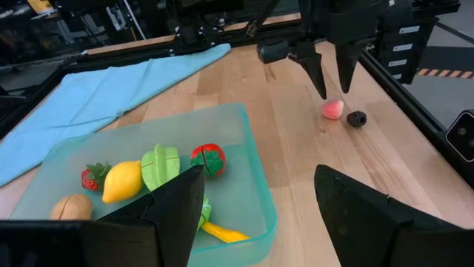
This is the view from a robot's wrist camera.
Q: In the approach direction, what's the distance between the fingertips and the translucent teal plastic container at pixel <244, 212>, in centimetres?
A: 12.7 centimetres
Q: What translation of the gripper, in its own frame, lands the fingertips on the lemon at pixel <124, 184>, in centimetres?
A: 14.9 centimetres left, then 9.7 centimetres down, then 15.3 centimetres forward
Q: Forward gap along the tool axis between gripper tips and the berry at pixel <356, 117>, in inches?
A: 8.8 inches
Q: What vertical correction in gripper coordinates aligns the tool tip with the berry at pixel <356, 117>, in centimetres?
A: 3.3 centimetres down
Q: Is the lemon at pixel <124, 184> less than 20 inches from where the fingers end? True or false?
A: true
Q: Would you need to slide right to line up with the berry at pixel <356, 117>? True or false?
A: true
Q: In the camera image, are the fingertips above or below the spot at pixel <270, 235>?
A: above
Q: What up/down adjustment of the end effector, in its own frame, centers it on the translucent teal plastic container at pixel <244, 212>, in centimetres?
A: 11.7 centimetres down
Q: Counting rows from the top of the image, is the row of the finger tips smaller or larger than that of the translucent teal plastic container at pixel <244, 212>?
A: smaller
